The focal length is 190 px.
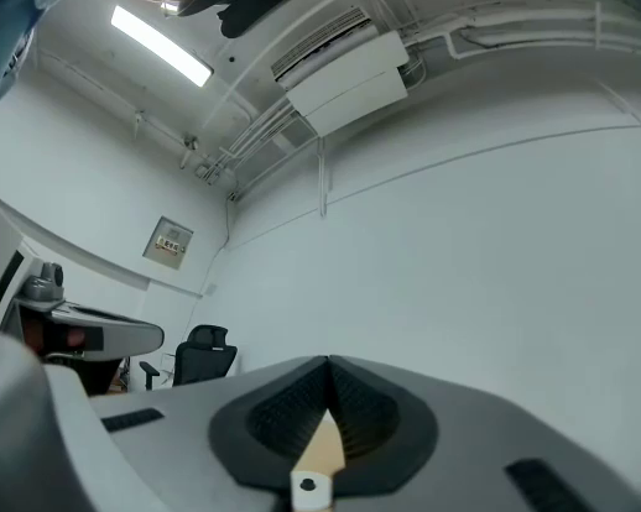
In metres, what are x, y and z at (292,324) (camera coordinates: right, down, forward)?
(-0.174, 0.422, 1.104)

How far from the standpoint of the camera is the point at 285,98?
1.42m

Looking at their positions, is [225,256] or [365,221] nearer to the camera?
[365,221]

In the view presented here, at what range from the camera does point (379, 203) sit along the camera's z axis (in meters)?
1.07

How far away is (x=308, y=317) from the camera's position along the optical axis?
1.05m

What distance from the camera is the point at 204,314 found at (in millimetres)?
1930

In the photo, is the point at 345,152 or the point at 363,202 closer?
the point at 363,202

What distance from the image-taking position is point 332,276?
106.8 centimetres

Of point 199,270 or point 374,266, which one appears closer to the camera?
point 374,266

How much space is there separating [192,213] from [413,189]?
2444mm

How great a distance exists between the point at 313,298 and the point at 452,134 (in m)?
1.36

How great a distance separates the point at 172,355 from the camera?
1.59m

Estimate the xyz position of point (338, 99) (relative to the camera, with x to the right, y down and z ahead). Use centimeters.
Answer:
(12.4, -119.6, 120.3)

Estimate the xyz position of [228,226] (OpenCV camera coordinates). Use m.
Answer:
(-1.276, -0.411, 2.459)

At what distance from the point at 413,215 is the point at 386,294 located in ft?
1.42

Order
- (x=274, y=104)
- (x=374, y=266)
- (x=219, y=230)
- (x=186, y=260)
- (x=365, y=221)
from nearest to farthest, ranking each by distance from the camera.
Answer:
(x=374, y=266) → (x=365, y=221) → (x=274, y=104) → (x=186, y=260) → (x=219, y=230)

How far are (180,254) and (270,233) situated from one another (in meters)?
1.21

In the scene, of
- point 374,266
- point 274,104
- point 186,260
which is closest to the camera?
point 374,266

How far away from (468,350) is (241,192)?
9.291 ft

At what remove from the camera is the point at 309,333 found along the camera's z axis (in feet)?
3.27

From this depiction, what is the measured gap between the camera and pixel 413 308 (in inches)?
28.38

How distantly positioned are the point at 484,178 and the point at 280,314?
1.43 meters

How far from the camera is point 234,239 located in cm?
225.0
